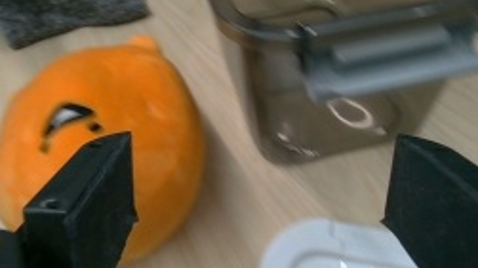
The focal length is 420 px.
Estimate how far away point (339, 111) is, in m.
0.258
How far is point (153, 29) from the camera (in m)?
0.421
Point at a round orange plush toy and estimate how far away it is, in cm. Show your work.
Pixel: (109, 90)
Opposite edges: (7, 112), (202, 168)
Apparent span = √((202 − 7)² + (168 − 112)²) = 203 px
Real span ≈ 11.4 cm
Distance = focal length × real span ÷ apparent span = 420 × 11.4 ÷ 203 = 23.6 cm
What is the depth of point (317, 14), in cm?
41.3
